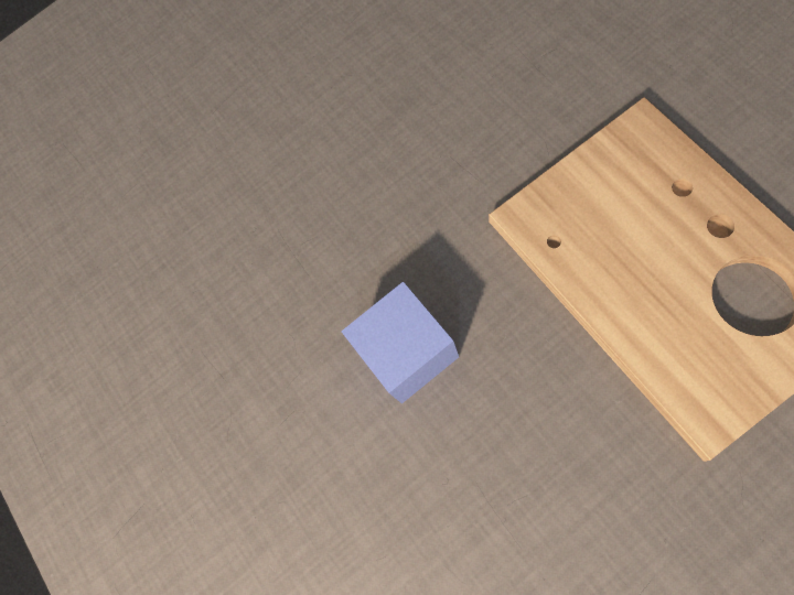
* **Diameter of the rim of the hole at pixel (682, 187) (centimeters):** 1.0
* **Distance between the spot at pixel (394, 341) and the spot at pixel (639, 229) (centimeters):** 14.3
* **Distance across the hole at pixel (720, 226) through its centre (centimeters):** 1.3
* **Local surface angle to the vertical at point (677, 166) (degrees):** 90
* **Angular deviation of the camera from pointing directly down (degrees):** 19
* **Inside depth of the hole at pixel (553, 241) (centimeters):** 0.9
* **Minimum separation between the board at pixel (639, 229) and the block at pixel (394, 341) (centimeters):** 6.1
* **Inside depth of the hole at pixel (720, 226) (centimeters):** 1.0
